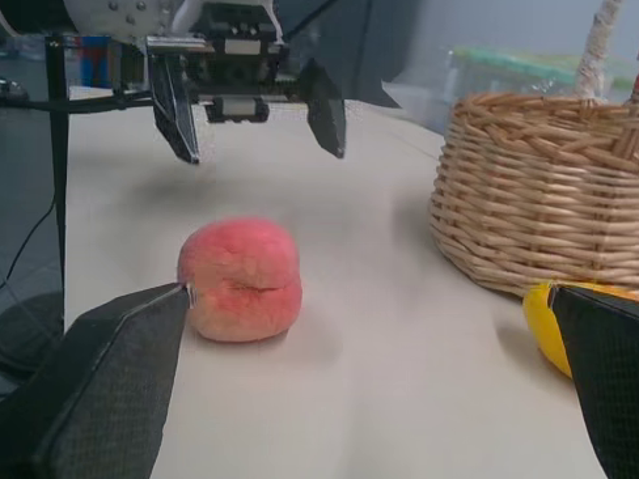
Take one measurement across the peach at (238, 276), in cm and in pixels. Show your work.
Real size ~ 5.8 cm
Edges: (233, 218), (245, 342)
Size in the image = sqrt((245 - 233)**2 + (342 - 218)**2) = 125 px
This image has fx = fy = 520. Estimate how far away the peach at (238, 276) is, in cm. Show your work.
Depth = focal length * real size / size in the image = 520 * 5.8 / 125 = 24.1 cm
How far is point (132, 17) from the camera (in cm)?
33.1
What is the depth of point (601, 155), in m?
0.272
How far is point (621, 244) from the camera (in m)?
0.286
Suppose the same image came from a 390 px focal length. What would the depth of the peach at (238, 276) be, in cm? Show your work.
Depth = focal length * real size / size in the image = 390 * 5.8 / 125 = 18.1 cm
